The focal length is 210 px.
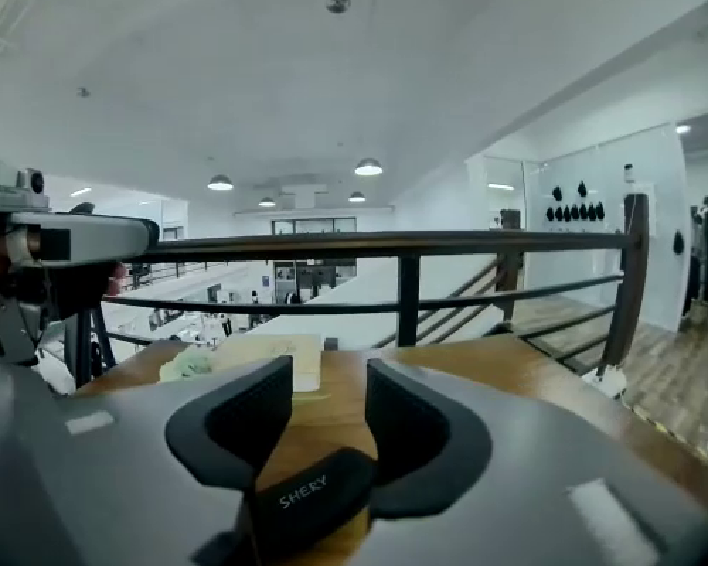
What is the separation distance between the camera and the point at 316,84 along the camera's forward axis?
226.9 centimetres

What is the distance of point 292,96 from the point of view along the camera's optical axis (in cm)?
242.6

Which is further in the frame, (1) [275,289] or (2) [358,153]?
(1) [275,289]

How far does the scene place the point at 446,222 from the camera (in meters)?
3.78

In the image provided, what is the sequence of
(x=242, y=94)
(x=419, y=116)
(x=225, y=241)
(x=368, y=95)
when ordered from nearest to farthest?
(x=225, y=241) < (x=242, y=94) < (x=368, y=95) < (x=419, y=116)

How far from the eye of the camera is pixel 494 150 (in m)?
2.81

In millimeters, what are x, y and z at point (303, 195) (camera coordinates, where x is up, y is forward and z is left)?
(2417, 5517, 1387)

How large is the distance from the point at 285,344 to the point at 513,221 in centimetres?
265.9

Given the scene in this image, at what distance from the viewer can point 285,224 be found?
611.1 cm

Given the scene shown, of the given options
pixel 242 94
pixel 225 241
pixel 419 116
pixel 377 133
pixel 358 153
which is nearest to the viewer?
pixel 225 241

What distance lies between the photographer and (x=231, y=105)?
7.382ft

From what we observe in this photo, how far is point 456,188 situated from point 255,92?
3565mm

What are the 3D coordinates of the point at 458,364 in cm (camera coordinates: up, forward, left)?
(-17.8, 43.7, -22.4)

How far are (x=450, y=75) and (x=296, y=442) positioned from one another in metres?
3.60

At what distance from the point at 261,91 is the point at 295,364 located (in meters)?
3.60

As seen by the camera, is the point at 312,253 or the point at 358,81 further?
the point at 358,81

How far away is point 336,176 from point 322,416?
5847mm

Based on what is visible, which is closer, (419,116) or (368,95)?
(368,95)

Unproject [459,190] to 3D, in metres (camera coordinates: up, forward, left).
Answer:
(1.514, 3.239, -1.810)

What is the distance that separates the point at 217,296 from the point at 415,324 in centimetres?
580.4

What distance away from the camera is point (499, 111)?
5.230ft

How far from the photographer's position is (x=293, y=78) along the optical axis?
2.09 meters

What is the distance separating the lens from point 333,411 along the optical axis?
0.33 meters
